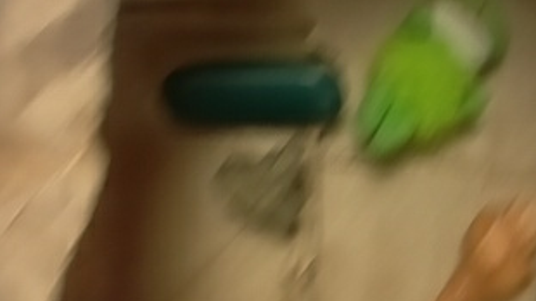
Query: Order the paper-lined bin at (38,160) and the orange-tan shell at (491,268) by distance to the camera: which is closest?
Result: The paper-lined bin is closer.
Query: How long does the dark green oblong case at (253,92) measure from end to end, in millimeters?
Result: around 71 millimeters
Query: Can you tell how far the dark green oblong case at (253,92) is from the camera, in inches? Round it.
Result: That's 9 inches.
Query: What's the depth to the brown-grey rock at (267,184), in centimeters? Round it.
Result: 21 centimeters or so.
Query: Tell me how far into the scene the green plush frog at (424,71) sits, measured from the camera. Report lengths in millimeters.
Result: It's 214 millimeters away.
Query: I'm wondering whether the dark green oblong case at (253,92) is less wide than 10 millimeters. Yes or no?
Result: no
